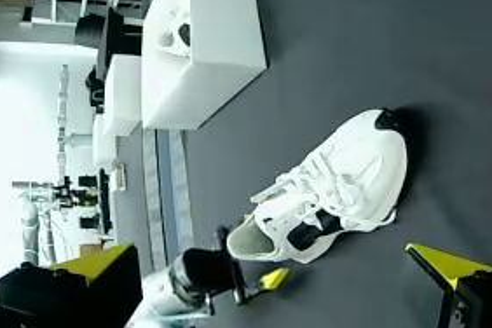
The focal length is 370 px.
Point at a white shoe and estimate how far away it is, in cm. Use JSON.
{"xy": [344, 189], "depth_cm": 36.8}
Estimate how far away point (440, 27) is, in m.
0.347
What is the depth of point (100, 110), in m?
3.623
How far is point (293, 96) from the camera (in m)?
0.572
